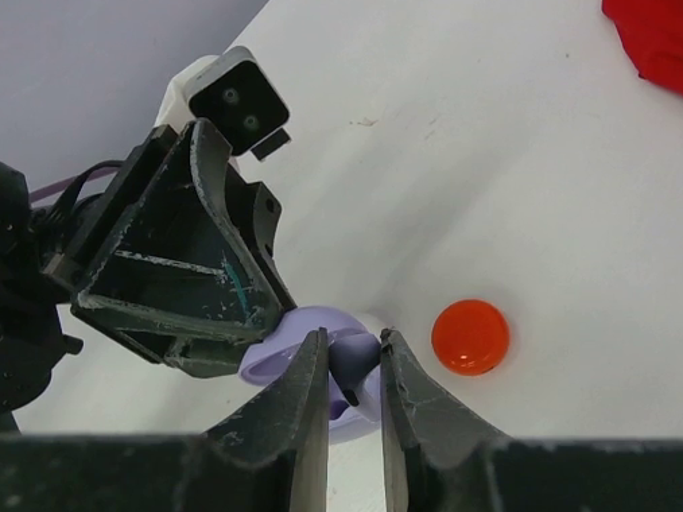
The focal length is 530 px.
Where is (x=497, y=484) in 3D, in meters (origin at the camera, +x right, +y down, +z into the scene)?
(0.011, 0.016, 0.035)

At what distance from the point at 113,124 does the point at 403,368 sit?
0.65 metres

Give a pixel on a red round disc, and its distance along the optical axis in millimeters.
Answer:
(470, 337), 319 millimeters

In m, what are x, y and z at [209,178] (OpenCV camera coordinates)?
(-0.055, -0.032, 0.226)

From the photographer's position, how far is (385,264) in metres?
0.40

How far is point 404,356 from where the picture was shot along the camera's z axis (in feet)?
0.38

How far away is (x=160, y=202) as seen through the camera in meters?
0.22

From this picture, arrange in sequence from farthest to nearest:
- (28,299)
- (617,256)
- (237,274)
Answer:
1. (617,256)
2. (28,299)
3. (237,274)

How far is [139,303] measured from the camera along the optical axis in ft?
0.66

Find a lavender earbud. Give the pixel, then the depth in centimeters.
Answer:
[353, 361], 14.3 centimeters

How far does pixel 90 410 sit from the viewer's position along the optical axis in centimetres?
47.4

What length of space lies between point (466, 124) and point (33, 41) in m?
0.46

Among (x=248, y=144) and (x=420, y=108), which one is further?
(x=420, y=108)

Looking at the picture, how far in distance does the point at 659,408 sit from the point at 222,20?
2.111ft

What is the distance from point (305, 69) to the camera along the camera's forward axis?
1.819 feet

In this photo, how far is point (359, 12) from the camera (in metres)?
0.56

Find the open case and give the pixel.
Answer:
[270, 353]

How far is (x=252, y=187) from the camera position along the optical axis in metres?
0.27

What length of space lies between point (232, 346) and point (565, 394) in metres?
0.20

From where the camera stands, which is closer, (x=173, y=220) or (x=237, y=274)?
(x=237, y=274)
